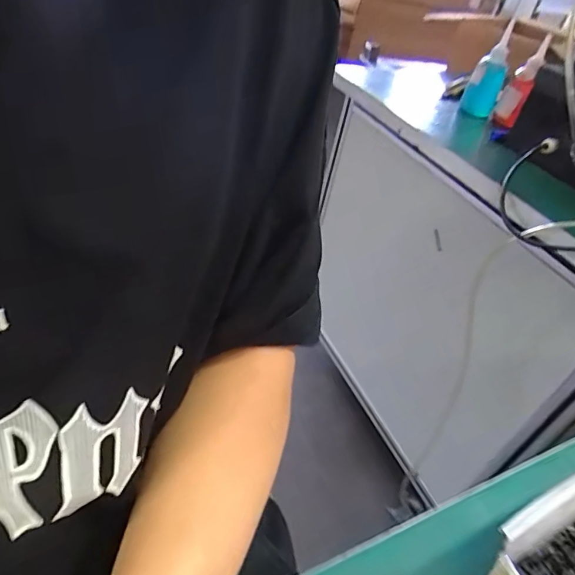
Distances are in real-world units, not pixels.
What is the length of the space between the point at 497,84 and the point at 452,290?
0.422 m

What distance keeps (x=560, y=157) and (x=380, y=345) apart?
537mm

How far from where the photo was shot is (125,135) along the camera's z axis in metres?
0.175

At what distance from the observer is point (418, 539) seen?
11.10 inches

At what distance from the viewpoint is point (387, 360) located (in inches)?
42.37

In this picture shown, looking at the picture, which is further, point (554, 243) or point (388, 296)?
point (388, 296)

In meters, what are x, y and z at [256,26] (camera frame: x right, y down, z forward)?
(-0.012, -0.098, 0.173)

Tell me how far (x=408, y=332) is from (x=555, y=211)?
46.0 centimetres

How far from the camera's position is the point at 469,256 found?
78.9cm

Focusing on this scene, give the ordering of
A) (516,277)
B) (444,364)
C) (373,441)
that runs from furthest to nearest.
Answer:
(373,441) → (444,364) → (516,277)

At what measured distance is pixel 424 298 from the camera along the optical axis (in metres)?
0.938

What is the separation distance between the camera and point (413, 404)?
3.337 feet

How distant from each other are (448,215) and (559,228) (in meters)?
0.212

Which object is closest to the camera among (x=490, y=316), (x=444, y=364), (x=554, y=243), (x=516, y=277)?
(x=554, y=243)

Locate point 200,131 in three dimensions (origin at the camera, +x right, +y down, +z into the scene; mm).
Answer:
(-34, -61, 181)

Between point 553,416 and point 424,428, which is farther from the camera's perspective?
point 424,428

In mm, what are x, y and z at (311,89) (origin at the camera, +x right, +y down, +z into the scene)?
(11, -92, 214)

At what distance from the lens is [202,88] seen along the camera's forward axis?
0.174 metres

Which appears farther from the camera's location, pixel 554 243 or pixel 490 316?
pixel 490 316

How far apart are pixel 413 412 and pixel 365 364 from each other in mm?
167

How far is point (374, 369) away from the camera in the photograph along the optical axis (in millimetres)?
1109

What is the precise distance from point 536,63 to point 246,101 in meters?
0.882

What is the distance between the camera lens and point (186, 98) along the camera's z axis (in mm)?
175
